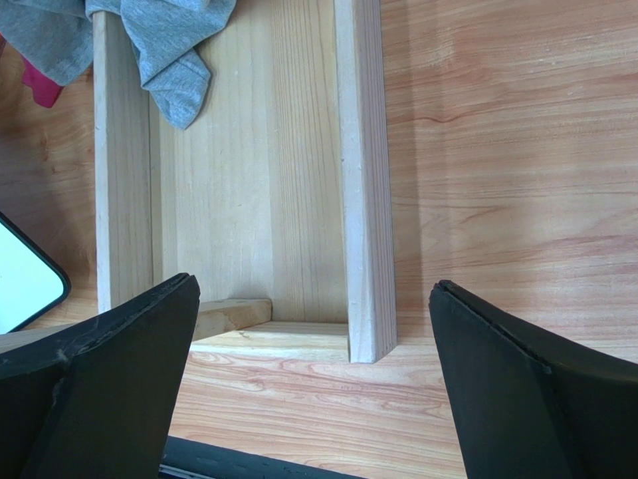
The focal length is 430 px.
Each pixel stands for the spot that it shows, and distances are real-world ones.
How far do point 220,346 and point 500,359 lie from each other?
23.4cm

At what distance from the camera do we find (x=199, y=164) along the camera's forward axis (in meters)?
0.37

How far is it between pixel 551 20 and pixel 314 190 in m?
0.19

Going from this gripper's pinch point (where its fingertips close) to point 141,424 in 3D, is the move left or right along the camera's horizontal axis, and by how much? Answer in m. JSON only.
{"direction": "left", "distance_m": 0.041}

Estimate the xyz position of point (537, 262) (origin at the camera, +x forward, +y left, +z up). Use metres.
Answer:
(0.264, -0.134, -0.014)

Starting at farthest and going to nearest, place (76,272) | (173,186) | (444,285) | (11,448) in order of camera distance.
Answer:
1. (76,272)
2. (173,186)
3. (444,285)
4. (11,448)

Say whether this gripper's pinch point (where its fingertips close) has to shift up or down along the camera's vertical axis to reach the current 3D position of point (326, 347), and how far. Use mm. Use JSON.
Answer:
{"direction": "down", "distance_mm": 50}

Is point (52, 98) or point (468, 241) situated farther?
point (52, 98)

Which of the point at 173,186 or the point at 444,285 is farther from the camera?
the point at 173,186

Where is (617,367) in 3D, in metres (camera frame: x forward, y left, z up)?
(0.075, -0.052, -0.022)

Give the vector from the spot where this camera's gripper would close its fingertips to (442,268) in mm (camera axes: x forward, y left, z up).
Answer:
(138, -85, -3)

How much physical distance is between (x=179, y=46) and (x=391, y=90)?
0.594 feet

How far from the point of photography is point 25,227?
18.86 inches

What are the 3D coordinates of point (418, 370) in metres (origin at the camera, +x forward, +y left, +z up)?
(0.293, -0.068, -0.089)

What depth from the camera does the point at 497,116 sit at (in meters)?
0.28

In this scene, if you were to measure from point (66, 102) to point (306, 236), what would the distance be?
12.91 inches

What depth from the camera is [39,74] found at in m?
0.42

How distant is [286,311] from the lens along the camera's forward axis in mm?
330

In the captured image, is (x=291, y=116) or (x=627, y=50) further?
(x=291, y=116)

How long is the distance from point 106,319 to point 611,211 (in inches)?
10.52

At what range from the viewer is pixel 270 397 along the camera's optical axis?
0.34 meters

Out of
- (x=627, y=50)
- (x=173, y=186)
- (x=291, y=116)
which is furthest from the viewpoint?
(x=173, y=186)

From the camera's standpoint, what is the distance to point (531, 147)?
26.7 cm

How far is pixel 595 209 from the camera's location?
0.25 m

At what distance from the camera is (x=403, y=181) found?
30.0cm

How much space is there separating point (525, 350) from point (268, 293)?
0.876ft

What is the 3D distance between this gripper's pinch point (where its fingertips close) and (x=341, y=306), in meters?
0.17
